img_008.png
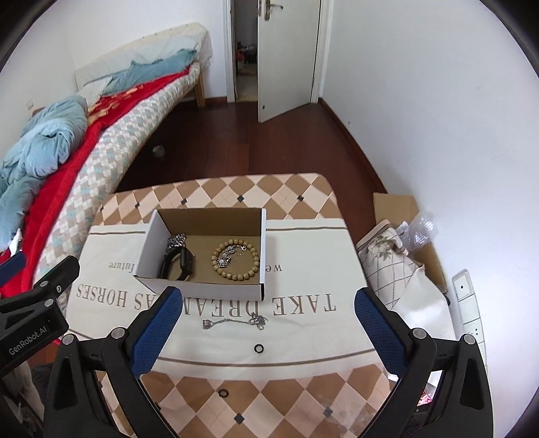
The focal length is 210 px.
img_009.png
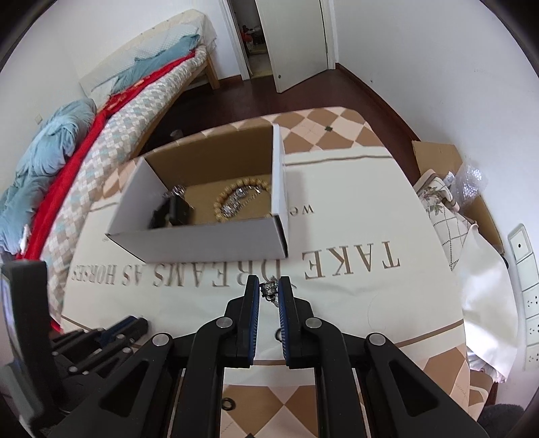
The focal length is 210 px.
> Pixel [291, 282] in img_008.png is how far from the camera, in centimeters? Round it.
31
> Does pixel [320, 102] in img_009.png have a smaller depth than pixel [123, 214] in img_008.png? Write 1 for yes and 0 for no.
0
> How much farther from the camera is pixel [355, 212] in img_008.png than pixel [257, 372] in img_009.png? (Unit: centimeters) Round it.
86
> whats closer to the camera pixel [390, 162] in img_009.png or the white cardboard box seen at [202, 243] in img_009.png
white cardboard box seen at [202, 243] in img_009.png
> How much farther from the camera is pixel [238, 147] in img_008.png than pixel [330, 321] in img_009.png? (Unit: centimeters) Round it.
115
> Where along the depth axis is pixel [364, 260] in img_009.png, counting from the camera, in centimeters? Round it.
18
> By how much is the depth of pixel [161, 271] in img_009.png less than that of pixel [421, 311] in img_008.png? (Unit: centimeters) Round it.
27
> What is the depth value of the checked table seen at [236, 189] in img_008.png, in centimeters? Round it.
43
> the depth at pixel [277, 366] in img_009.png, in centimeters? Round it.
15
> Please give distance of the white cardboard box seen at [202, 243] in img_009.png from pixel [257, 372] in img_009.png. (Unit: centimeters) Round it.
12
